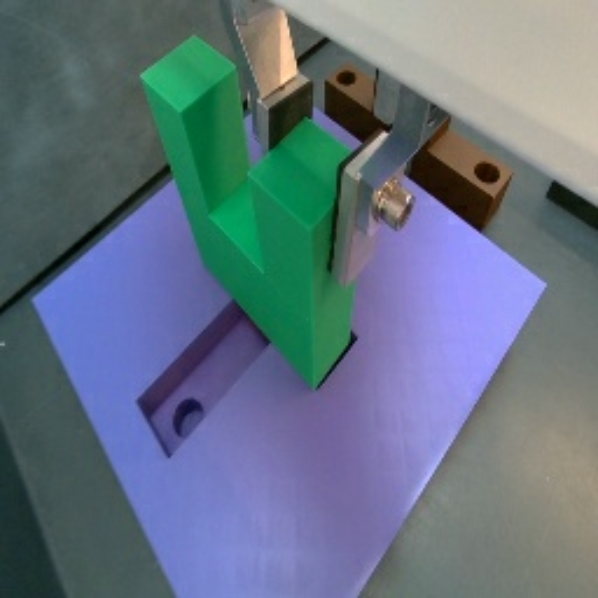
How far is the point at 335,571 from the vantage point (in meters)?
0.16

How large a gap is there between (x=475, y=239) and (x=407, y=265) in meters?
0.05

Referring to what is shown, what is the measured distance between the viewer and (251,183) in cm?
13.2

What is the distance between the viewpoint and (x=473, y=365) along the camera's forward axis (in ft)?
0.65

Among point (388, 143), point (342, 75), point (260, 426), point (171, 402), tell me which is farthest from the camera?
point (342, 75)

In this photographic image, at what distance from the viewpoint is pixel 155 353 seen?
0.709 feet

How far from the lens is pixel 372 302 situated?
8.66 inches

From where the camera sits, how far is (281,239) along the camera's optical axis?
135 millimetres

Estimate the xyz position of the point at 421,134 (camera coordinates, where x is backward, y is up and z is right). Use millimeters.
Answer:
(-101, 35, 36)

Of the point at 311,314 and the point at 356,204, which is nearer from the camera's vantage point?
the point at 356,204

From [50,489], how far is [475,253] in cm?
30.0

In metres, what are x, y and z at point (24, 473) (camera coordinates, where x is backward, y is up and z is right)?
(-0.246, -0.088, -0.182)

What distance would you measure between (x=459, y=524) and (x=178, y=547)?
6.25 inches

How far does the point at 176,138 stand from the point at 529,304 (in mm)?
204

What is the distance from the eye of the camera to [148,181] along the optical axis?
13.88 inches

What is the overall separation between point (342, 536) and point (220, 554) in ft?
0.19

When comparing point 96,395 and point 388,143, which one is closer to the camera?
point 388,143

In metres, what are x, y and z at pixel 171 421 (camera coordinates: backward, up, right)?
(-0.220, -0.054, -0.072)

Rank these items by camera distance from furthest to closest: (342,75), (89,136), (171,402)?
(342,75)
(89,136)
(171,402)

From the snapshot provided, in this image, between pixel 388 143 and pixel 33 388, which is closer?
pixel 388 143

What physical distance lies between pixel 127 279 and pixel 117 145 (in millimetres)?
145

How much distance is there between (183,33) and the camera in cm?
35.6

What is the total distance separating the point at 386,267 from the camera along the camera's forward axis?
230 millimetres
